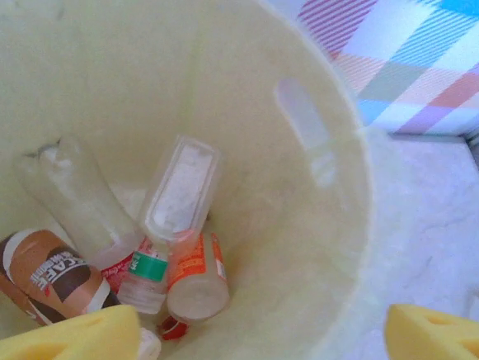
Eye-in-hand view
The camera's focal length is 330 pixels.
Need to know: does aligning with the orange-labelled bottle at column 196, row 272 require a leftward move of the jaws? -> yes
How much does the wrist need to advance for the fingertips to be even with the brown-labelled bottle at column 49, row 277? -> 5.1in
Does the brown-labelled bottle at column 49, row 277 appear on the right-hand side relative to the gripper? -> no
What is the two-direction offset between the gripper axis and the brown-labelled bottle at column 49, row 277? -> left: 6.4in and down: 3.5in
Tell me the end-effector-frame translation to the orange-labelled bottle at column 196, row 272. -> left: 2.3in, down: 4.6in and forward: 6.6in
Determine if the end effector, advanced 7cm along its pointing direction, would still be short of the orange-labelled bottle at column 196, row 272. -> yes
